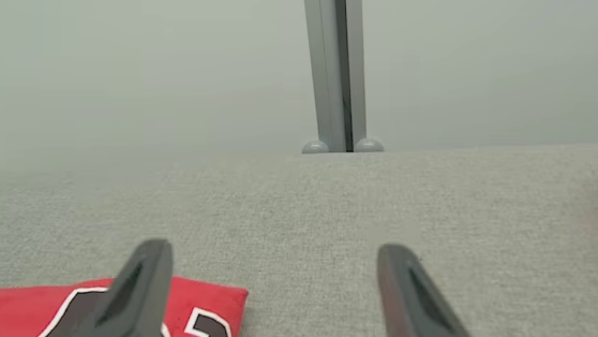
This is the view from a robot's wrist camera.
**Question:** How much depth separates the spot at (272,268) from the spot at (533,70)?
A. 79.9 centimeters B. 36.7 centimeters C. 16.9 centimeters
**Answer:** B

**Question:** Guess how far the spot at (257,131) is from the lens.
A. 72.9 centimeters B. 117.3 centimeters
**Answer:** A

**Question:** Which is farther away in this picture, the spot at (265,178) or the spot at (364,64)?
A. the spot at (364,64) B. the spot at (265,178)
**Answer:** A

